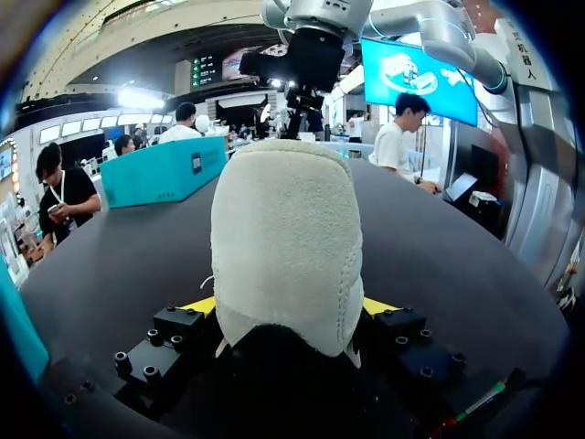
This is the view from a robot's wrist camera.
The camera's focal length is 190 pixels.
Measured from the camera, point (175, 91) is 185 inches away.
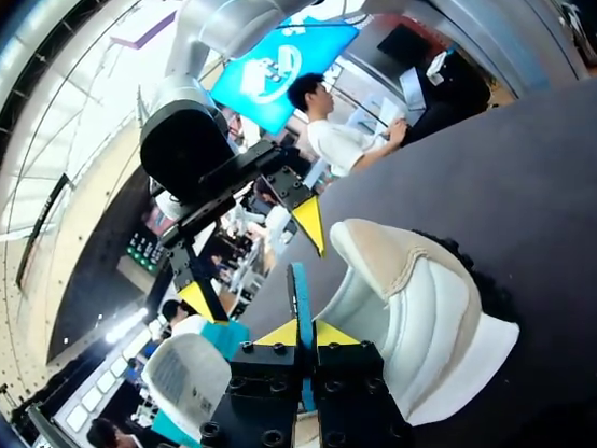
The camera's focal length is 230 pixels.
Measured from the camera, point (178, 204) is 8 inches away.
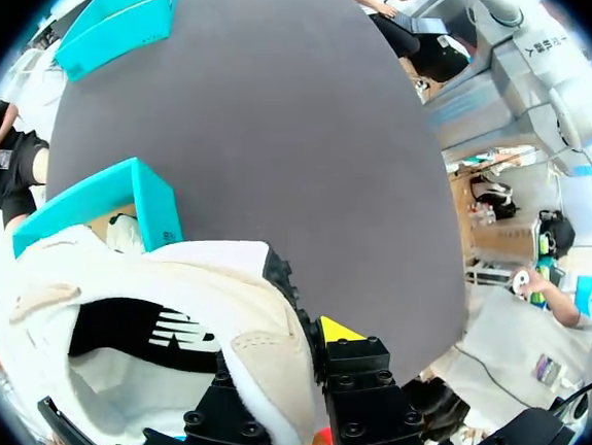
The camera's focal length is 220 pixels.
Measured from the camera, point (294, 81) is 15 inches away.
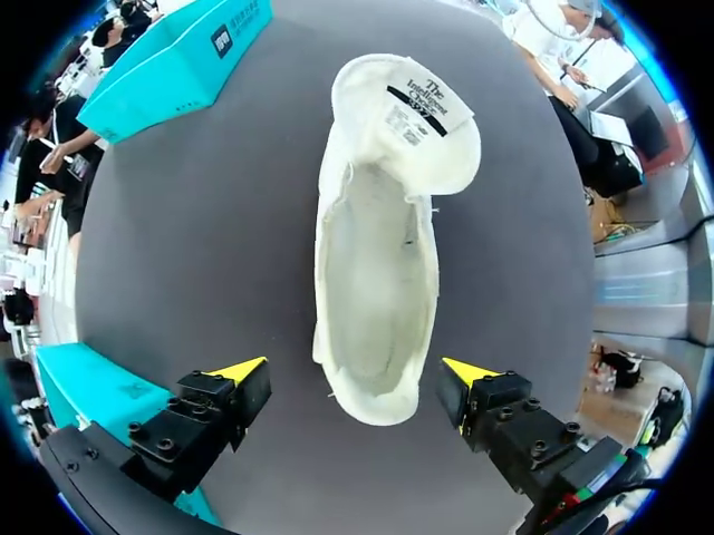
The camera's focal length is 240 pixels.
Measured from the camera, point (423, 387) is 9 inches away.
